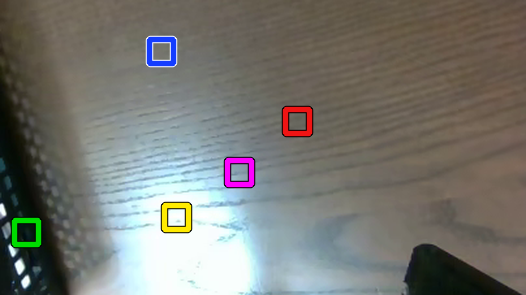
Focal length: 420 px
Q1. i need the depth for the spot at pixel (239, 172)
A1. 10.6 in

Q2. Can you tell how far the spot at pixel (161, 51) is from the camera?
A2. 9.7 in

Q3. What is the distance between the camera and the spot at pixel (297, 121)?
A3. 10.3 in

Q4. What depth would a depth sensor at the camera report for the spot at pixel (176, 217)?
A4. 11.0 in

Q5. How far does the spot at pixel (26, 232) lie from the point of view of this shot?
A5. 10.2 in

